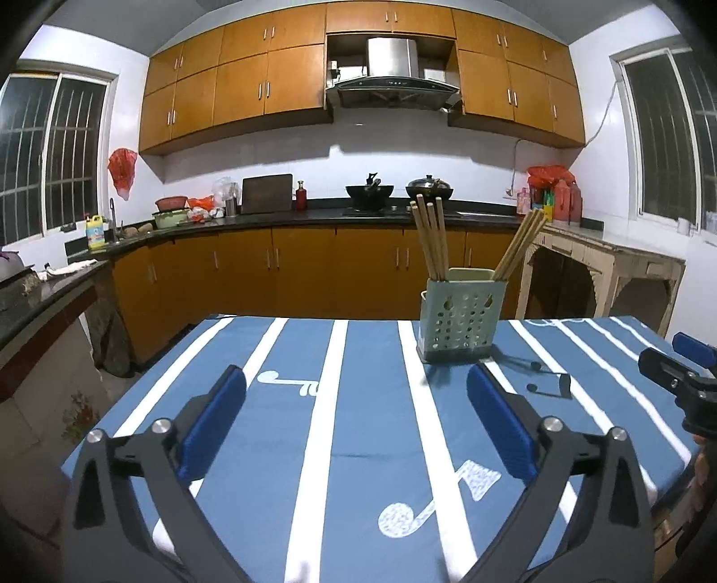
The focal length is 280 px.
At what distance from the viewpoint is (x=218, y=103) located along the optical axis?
1437mm

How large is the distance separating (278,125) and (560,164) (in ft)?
7.922

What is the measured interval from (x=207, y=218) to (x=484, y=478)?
231.8cm

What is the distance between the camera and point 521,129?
152.6 cm

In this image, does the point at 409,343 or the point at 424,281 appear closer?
the point at 409,343

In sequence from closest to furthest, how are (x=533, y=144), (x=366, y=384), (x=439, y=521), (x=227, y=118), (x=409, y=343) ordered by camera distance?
(x=439, y=521) → (x=366, y=384) → (x=409, y=343) → (x=227, y=118) → (x=533, y=144)

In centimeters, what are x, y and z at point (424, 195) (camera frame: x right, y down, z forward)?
(42.1, -61.5, 164.5)

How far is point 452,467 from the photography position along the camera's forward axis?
240mm

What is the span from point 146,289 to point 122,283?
223mm

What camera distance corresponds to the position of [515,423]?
75 millimetres

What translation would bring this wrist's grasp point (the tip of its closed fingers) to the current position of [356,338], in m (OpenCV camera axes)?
(-0.003, 0.053, 0.386)

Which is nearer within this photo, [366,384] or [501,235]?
[366,384]

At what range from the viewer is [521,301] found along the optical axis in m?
1.537

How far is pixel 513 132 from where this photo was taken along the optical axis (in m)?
1.641

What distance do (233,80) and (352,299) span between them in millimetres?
1793

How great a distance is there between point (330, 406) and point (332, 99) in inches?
77.03

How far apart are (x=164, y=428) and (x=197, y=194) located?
2.534 m

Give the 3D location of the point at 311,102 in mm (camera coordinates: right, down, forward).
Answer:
(-301, -1218, 1450)

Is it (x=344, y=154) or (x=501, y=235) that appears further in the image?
(x=344, y=154)

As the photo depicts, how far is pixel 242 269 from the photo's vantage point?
1.633m

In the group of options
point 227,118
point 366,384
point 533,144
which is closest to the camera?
point 366,384

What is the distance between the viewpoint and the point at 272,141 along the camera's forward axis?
1.874 metres

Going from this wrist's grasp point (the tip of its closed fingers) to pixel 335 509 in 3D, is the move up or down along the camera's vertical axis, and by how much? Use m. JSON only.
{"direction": "down", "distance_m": 0.169}

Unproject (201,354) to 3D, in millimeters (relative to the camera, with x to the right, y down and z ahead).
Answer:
(-286, 113, 437)

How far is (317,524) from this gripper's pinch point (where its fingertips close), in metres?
0.186

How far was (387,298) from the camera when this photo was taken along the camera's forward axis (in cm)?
166.6

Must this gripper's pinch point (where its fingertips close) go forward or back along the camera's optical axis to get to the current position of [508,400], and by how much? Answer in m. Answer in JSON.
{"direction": "back", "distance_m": 0.044}
